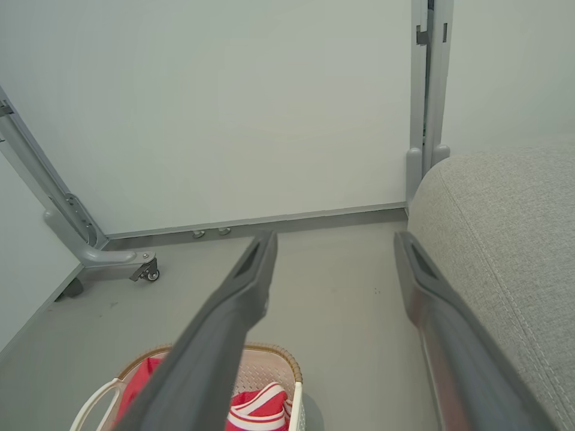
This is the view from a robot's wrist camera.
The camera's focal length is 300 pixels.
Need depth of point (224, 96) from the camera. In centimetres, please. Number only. 66.7
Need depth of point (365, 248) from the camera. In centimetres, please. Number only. 74.5
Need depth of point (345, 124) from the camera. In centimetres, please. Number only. 66.5
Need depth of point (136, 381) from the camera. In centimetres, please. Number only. 45.7
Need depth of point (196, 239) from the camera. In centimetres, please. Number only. 95.2
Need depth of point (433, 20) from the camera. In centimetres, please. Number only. 52.9
